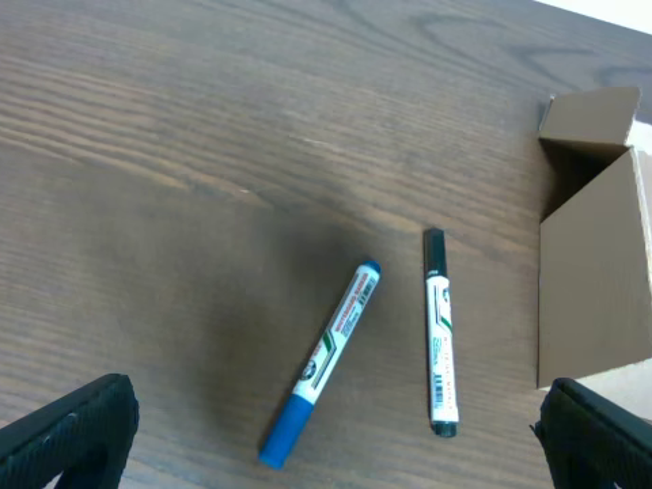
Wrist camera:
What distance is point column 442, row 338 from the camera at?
280 mm

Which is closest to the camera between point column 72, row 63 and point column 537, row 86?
point column 72, row 63

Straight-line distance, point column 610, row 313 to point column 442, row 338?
97 mm

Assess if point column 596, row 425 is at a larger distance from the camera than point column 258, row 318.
no

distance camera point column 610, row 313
246 mm

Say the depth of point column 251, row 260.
300 mm

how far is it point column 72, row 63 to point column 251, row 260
222 mm

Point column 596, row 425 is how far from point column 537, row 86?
435 mm

